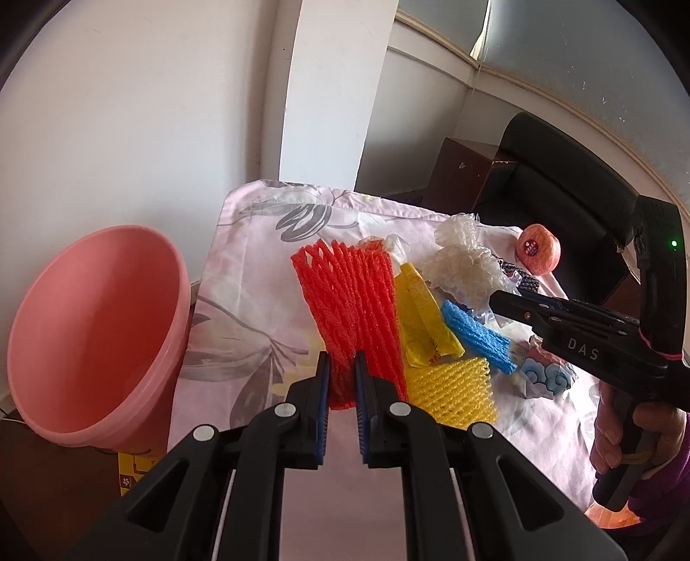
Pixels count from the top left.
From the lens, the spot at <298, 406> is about eight centimetres away.
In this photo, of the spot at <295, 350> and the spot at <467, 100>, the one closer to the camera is the spot at <295, 350>.
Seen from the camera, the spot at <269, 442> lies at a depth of six centimetres.
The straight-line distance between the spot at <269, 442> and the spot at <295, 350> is fourteen centimetres.
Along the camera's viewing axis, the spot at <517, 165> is eighty-nine centimetres out.
